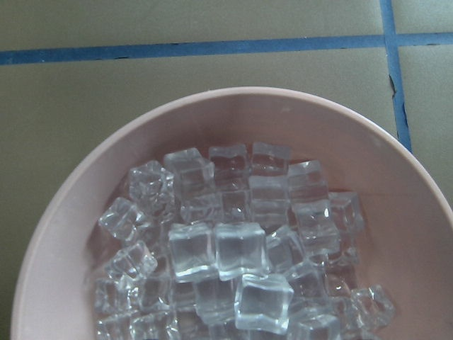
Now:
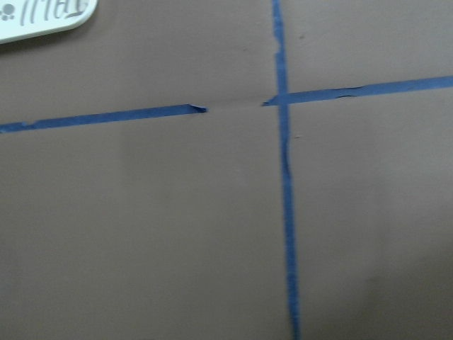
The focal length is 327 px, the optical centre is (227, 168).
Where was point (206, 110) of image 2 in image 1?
out of view
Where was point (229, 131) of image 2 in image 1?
out of view
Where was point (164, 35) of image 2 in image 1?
out of view
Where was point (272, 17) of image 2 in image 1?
out of view
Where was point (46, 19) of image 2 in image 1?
out of view
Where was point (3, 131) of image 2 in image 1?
out of view
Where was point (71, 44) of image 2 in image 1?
out of view
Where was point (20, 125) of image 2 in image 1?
out of view
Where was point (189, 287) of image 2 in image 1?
out of view
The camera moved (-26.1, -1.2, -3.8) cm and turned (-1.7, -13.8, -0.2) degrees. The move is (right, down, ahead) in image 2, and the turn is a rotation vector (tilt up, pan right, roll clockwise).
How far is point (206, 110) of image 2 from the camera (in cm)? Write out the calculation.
Same point in image 1: out of view, so can't triangulate
Depth ≈ 32.2 cm
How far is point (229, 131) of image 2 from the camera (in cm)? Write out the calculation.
Same point in image 1: out of view, so can't triangulate
Depth ≈ 31.8 cm
